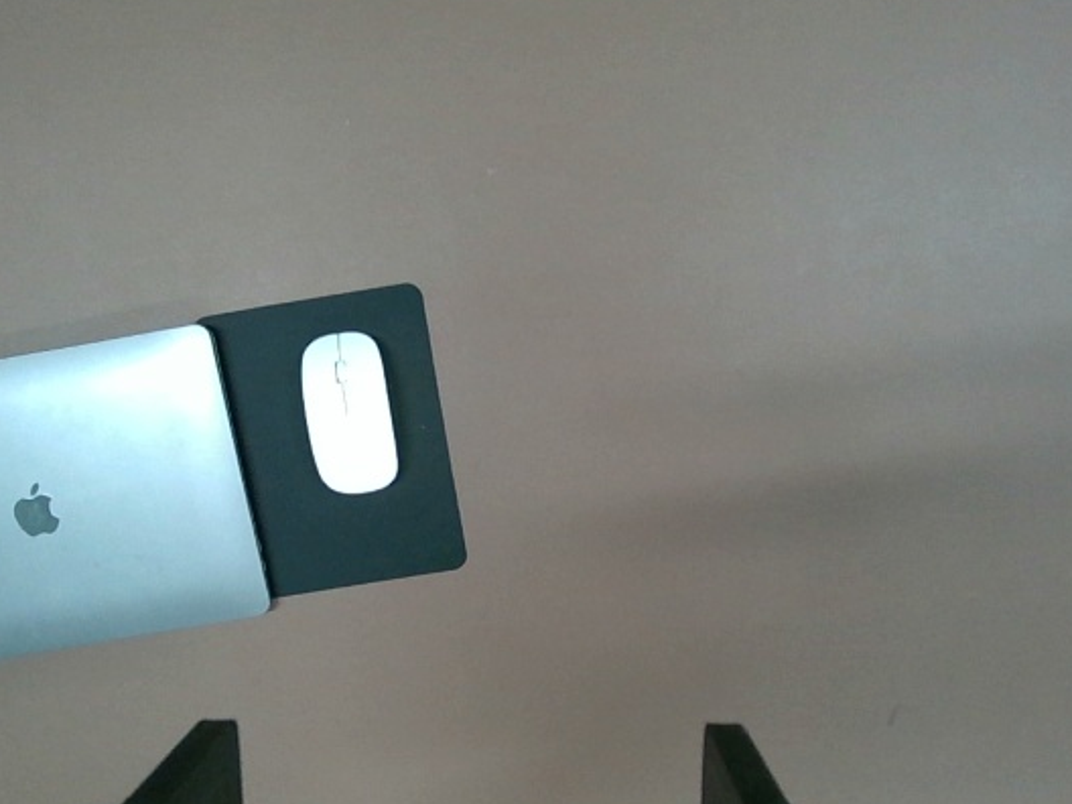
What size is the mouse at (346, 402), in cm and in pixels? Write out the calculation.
Physical span ≈ 11.4 cm
Opposite edges: (335, 333), (361, 493)
Span in the image = √((361 − 335)² + (493 − 333)²) = 162 px
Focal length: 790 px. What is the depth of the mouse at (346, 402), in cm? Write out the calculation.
Depth = focal length × physical span / span in the image = 790 × 11.4 / 162 = 55.6 cm
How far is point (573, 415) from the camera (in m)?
0.565
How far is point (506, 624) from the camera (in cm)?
58.8
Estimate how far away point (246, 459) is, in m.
0.563
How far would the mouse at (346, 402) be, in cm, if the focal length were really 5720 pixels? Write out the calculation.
Depth = focal length × physical span / span in the image = 5720 × 11.4 / 162 = 402.5 cm
